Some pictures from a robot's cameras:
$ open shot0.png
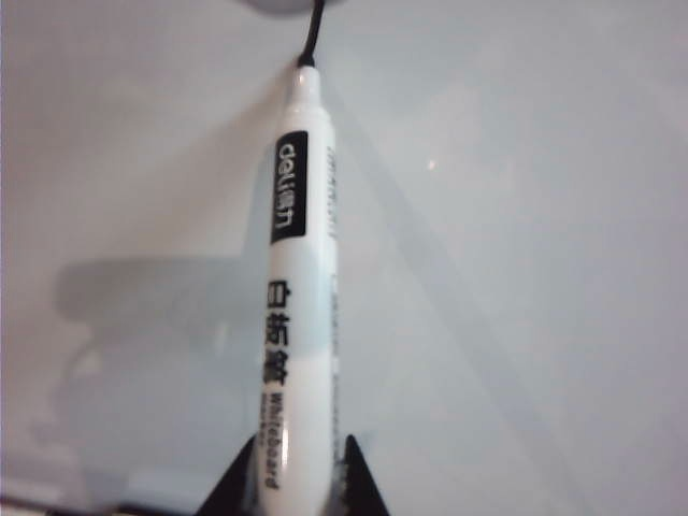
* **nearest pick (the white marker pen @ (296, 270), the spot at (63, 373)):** The white marker pen @ (296, 270)
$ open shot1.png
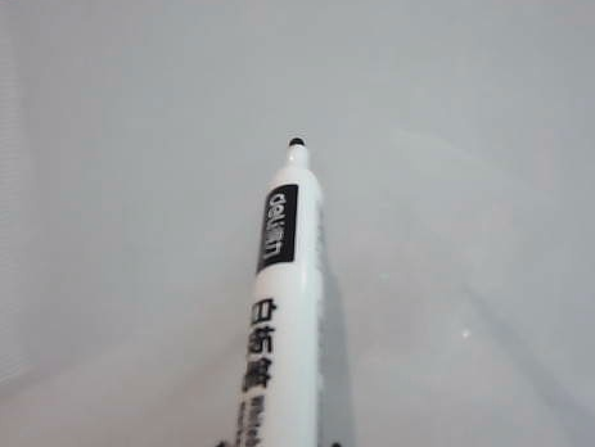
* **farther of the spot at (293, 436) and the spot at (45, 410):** The spot at (45, 410)
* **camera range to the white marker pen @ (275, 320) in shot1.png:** 111 millimetres
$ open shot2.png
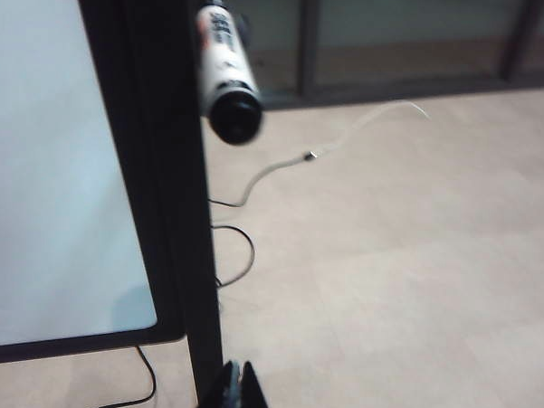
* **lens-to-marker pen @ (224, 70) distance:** 117 millimetres
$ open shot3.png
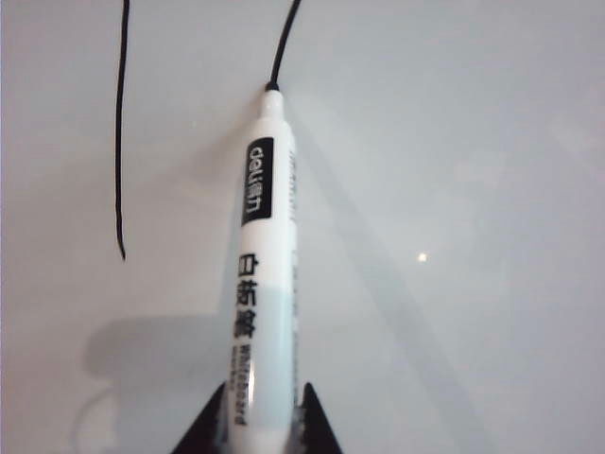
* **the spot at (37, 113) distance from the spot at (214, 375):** 139 millimetres
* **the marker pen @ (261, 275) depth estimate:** 105 millimetres
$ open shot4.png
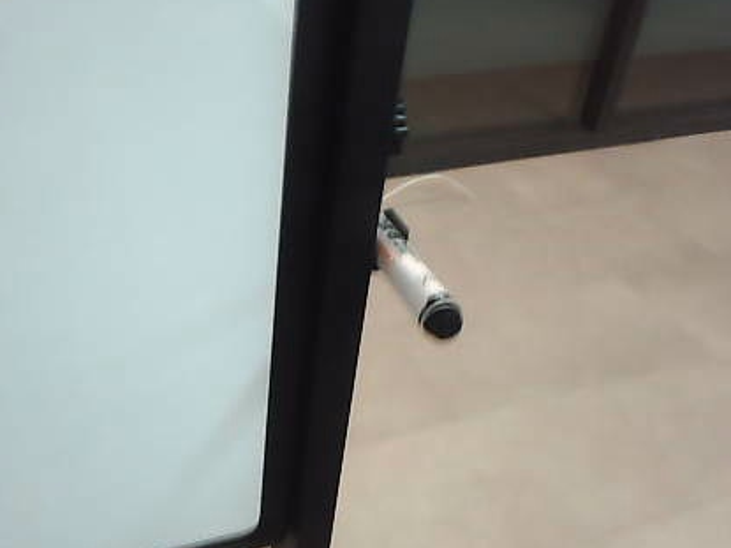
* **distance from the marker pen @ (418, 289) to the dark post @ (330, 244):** 40 millimetres
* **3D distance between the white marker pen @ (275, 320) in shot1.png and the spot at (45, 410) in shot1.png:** 270 millimetres
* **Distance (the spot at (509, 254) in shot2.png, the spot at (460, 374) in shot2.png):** 494 millimetres
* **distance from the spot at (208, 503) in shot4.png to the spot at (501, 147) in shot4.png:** 2064 millimetres
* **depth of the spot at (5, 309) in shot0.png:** 276 millimetres
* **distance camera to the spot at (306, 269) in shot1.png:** 123 millimetres
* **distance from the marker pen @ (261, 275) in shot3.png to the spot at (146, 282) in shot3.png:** 109 millimetres
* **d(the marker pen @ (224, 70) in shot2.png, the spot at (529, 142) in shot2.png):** 2012 millimetres
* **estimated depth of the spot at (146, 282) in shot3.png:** 194 millimetres
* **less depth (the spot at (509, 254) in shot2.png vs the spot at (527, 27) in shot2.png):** The spot at (509, 254) in shot2.png
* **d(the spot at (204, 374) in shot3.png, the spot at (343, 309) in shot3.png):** 83 millimetres
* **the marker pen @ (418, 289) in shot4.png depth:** 305 millimetres
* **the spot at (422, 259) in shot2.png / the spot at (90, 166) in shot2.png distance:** 1204 millimetres
